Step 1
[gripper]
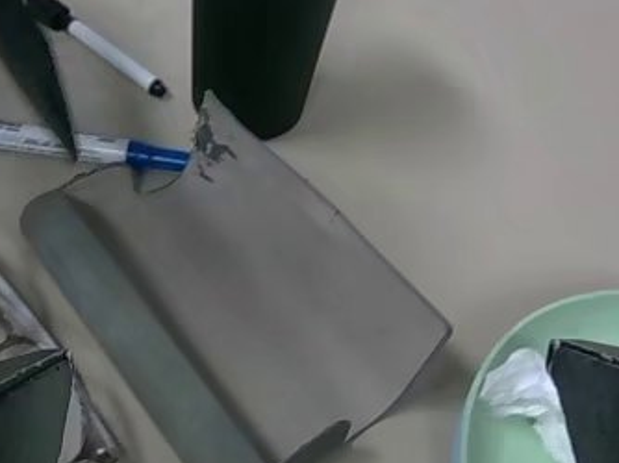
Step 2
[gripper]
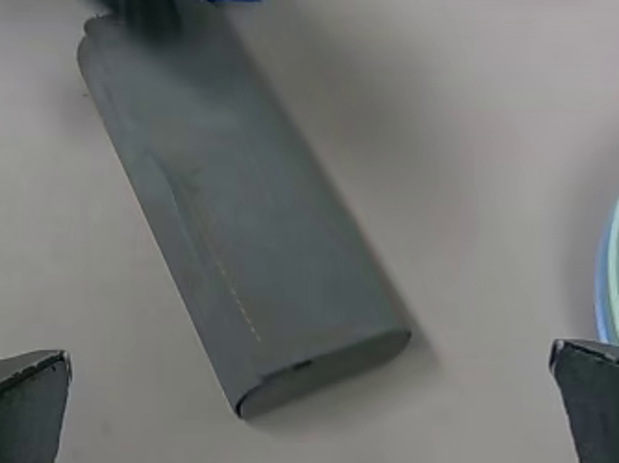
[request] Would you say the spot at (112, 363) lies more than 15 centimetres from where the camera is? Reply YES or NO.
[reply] YES
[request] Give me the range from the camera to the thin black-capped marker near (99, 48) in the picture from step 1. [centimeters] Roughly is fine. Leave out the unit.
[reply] 39
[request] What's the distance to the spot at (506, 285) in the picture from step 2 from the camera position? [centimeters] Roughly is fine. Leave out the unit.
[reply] 26
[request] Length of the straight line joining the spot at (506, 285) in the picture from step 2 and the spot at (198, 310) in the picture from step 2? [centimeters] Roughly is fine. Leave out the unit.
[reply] 11
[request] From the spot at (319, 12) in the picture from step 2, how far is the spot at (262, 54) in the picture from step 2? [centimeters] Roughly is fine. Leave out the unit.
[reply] 4
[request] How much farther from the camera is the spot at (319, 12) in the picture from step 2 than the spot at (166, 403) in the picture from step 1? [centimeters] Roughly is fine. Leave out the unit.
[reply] 7
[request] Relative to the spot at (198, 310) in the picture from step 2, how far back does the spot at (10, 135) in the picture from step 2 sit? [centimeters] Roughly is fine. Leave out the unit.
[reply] 4
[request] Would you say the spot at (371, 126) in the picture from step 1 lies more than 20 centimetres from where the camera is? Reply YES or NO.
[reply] YES
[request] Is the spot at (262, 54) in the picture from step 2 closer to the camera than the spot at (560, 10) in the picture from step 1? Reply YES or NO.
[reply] YES
